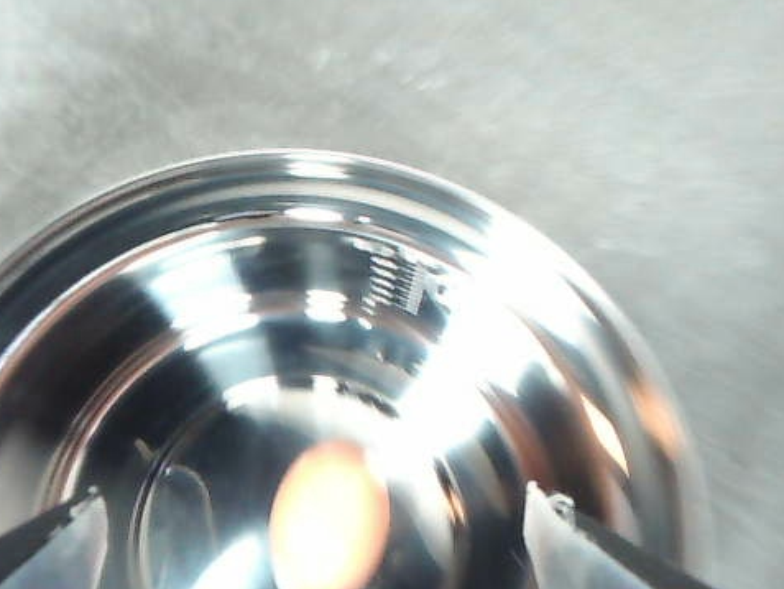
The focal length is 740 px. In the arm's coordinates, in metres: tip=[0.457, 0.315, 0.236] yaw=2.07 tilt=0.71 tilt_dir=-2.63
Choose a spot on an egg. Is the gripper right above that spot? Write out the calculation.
Egg: at (329, 525)
Where the gripper would land: (332, 568)
Error right in the picture ≈ -0.001 m
Error up in the picture ≈ 0.015 m
Picture right, in the arm's axes = (cos(yaw), sin(yaw)) = (cos(2.07), sin(2.07)) = (-0.479, 0.878)
Picture up, in the arm's axes = (-sin(yaw), cos(yaw)) = (-0.878, -0.479)
Move = error right * picture right + error up * picture up = -0.001 * (-0.479, 0.878) + 0.015 * (-0.878, -0.479) = (-0.013, -0.008) m
Goal = tip + move = (0.457, 0.315) + (-0.013, -0.008) = (0.444, 0.307) m
Length of the move = sqrt((-0.013)^2 + (-0.008)^2) = 0.015 m
Lined up (within 0.02 m)? 0.015 < 0.02, so yes
